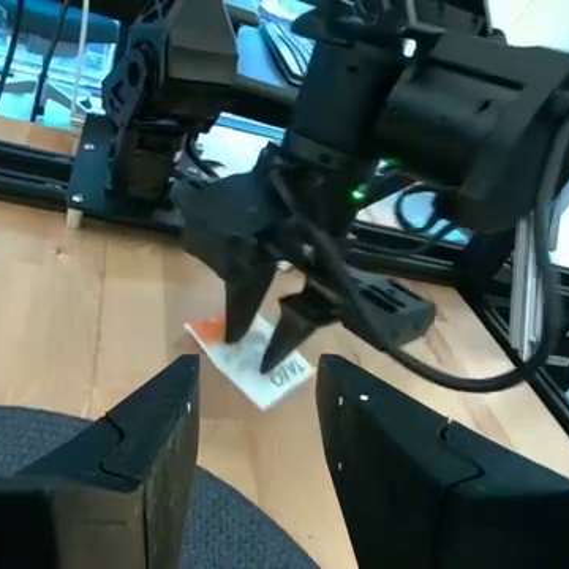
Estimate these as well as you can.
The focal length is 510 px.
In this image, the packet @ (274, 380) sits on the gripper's right.
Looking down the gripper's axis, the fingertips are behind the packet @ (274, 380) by 21.6 centimetres.
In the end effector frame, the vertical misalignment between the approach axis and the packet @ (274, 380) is 12.5 centimetres down.
